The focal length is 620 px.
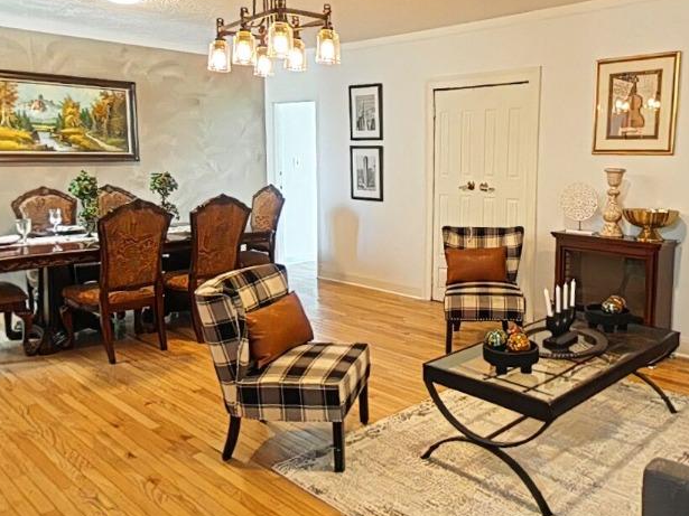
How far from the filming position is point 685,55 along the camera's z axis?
12.3 ft

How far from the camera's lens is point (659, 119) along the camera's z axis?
3945 mm

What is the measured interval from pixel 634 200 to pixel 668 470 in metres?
3.02

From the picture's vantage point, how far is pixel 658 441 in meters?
2.84

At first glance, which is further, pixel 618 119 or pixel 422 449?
pixel 618 119

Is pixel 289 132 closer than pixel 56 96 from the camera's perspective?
No

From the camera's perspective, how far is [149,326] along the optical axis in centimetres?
509

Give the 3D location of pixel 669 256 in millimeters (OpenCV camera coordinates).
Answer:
(2191, -13, 3897)

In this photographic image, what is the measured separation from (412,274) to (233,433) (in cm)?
340

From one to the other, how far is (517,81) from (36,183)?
4.22m

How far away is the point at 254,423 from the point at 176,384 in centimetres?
78

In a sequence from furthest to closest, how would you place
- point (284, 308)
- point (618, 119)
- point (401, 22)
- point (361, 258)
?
point (361, 258)
point (401, 22)
point (618, 119)
point (284, 308)

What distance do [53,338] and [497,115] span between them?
3.75 metres

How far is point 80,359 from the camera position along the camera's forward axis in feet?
14.6

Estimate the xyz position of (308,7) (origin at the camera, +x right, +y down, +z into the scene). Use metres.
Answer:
(-0.23, -1.92, 4.67)

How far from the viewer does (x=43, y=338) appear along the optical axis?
182 inches

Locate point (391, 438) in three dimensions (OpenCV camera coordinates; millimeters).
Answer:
(259, 863, 3034)

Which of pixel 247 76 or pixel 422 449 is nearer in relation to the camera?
pixel 422 449

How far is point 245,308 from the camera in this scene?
2.86 meters

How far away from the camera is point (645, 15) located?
3.91 m

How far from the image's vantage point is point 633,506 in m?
2.35

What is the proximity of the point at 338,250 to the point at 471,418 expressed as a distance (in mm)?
3814

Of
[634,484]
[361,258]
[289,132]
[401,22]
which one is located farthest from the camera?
[289,132]
